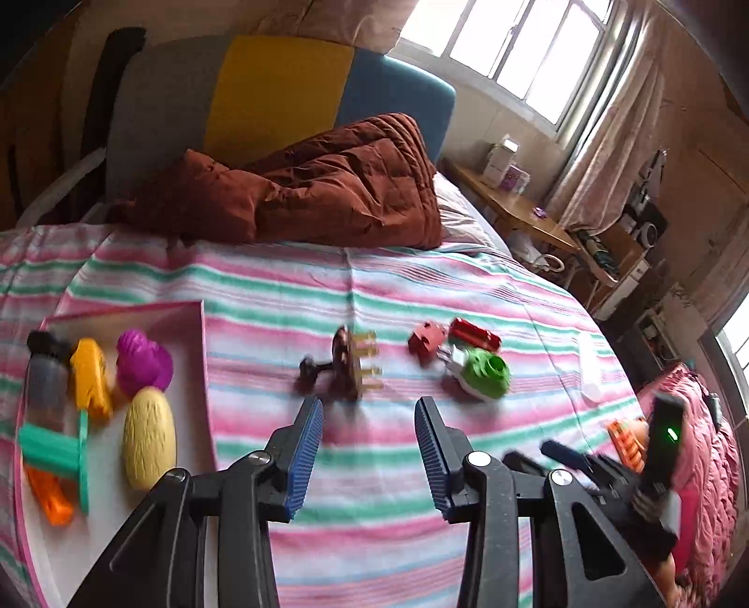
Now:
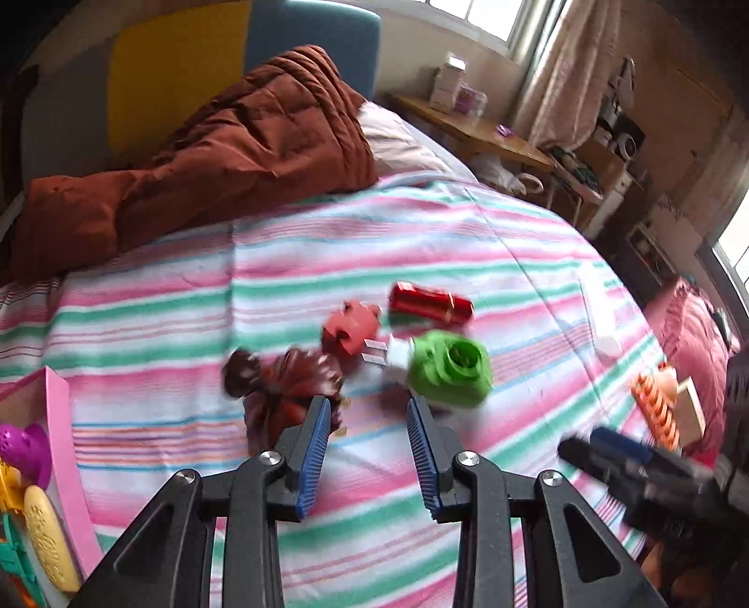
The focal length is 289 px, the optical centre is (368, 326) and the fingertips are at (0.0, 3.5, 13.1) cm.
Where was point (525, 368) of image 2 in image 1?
[529, 390]
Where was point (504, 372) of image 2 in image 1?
[515, 389]
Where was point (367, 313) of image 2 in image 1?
[439, 331]
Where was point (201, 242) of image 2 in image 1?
[322, 256]
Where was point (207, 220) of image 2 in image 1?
[325, 241]
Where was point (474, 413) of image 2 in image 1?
[496, 405]
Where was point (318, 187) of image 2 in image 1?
[405, 240]
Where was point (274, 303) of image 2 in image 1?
[378, 312]
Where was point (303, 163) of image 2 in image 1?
[399, 219]
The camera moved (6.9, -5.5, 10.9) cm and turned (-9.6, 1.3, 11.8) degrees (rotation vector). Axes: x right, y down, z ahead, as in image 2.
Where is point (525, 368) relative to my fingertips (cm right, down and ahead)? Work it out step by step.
In image 1: (529, 390)
Lens distortion: noticeable, but triangulation still works here
Without the rotation = (529, 390) rotated by (9.6, -1.3, -11.8) degrees = (523, 308)
Disparity in y = 308 - 368 = -60 px
Pixels from centre = 308 - 326 = -18 px
Depth = (focal length * move down - pixels from centre * move ahead) / disparity = (289 * (-5.5) - (-18) * 10.9) / (-60) = (-1589.5 - (-196.2)) / (-60) = -1393.3 / (-60) = 23.2 cm
Right of the camera ~ 14.3 cm
Down from the camera ~ 3.8 cm
From the fingertips = (right, down, depth) - fingertips = (14.3, 3.8, 23.2) - (0.0, 3.5, 13.1) = (14.3, 0.3, 10.1) cm
Would closing now pinch that exact spot? no
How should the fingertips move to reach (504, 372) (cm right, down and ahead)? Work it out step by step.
In image 1: (515, 389)
Lens distortion: noticeable, but triangulation still works here
Without the rotation = (515, 389) rotated by (9.6, -1.3, -11.8) degrees = (510, 310)
Disparity in y = 310 - 372 = -62 px
Pixels from centre = 310 - 326 = -16 px
Depth = (focal length * move down - pixels from centre * move ahead) / disparity = (289 * (-5.5) - (-16) * 10.9) / (-62) = (-1589.5 - (-174.4)) / (-62) = -1415.1 / (-62) = 22.8 cm
Right of the camera ~ 11.8 cm
Down from the camera ~ 4.0 cm
From the fingertips = (right, down, depth) - fingertips = (11.8, 4.0, 22.8) - (0.0, 3.5, 13.1) = (11.8, 0.5, 9.7) cm
Would closing now pinch that exact spot? no
